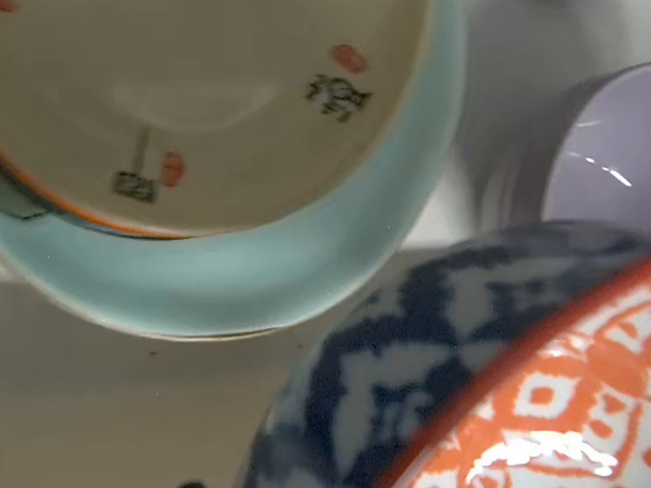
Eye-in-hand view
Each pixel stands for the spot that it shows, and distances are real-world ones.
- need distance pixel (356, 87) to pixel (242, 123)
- That's roughly 4.0 centimeters.
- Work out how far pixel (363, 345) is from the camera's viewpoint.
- Somewhere near 7.4 centimeters.
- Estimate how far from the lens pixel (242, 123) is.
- The camera is 19.0 centimeters from pixel (242, 123).
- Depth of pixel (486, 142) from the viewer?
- Pixel (486, 142) sits about 28.0 centimeters away.
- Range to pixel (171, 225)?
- Approximately 17.4 centimeters.
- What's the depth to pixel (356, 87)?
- Estimated at 19.5 centimeters.
